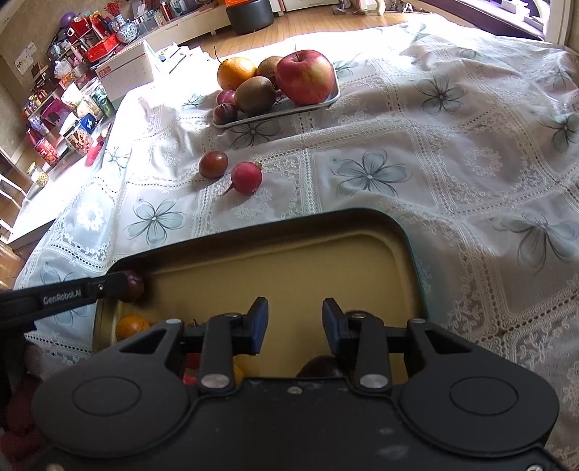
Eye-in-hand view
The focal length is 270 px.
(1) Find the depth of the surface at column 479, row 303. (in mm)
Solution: 163 millimetres, roughly.
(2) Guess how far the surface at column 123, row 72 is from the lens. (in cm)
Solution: Its depth is about 68.0 centimetres.
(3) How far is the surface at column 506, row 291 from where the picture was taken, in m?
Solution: Estimated at 0.152 metres.
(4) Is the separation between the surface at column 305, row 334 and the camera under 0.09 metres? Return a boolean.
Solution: false
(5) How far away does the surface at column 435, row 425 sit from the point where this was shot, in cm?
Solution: I'd estimate 3.8 centimetres.
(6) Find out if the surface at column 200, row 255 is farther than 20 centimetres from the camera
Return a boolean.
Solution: true
